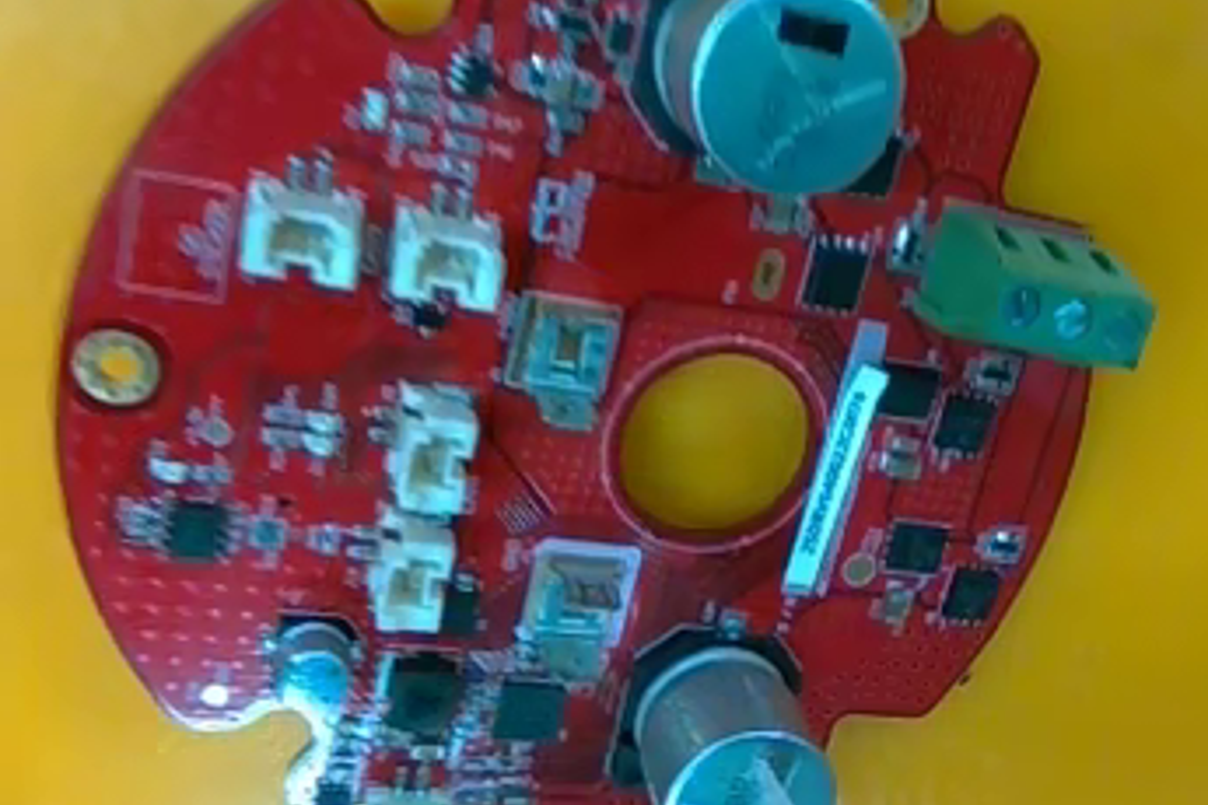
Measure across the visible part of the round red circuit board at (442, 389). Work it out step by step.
Physical size ≈ 7.3 cm
Opposite edges: (61, 452), (911, 312)
Size in the image = √((911 − 61)² + (452 − 312)²) = 861 px
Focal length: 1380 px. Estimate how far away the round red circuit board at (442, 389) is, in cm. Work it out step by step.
Distance from the camera = focal length × physical size / size in the image = 1380 × 7.3 / 861 = 11.7 cm
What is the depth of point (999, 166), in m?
0.12
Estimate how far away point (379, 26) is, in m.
0.10
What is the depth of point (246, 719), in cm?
12.3
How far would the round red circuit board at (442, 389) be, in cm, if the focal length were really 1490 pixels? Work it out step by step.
Distance from the camera = focal length × physical size / size in the image = 1490 × 7.3 / 861 = 12.6 cm
